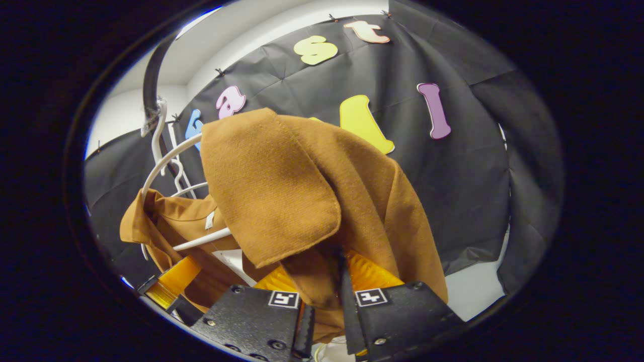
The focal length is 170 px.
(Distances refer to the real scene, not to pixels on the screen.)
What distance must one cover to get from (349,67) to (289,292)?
0.846 m

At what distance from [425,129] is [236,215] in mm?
777

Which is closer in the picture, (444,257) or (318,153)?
(318,153)

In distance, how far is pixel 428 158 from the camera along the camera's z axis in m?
0.620

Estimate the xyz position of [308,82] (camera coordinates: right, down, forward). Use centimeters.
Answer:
(-6.5, -52.4, 59.2)

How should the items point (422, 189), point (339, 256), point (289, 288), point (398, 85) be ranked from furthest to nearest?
point (422, 189) → point (398, 85) → point (339, 256) → point (289, 288)

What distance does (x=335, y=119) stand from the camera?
24.66 inches

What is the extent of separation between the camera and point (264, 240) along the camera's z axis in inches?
2.58

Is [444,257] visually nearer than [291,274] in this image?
No

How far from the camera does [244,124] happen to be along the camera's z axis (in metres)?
0.080

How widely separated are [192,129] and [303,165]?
1.061 metres

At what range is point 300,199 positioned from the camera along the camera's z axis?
7.7 centimetres

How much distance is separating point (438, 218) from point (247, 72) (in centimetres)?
137.7

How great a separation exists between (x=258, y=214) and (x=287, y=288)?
0.049 meters

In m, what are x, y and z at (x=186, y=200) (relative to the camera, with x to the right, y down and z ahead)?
(-0.166, 0.021, 0.144)

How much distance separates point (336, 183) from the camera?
0.091 meters

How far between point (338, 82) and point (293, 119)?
2.220 feet

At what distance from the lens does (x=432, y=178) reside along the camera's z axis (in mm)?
649

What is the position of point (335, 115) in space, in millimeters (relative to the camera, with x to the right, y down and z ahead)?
(56, -332, 622)

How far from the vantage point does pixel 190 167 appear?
769mm

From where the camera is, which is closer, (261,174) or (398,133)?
(261,174)

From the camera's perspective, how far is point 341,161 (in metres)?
0.094

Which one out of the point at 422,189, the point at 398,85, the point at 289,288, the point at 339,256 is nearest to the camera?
the point at 289,288
